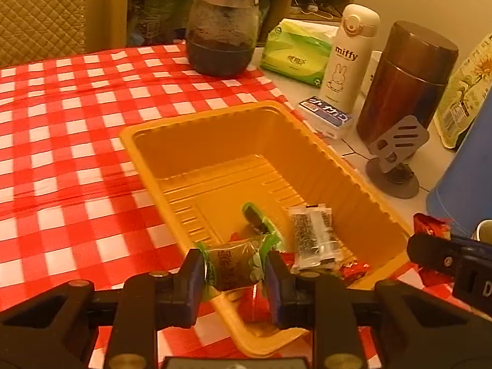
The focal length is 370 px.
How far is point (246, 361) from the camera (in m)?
0.061
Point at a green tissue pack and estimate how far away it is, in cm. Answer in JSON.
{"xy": [298, 46], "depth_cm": 66.7}
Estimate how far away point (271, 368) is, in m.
0.059
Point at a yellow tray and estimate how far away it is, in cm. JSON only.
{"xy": [200, 165], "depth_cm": 44.7}
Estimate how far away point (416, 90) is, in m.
0.474
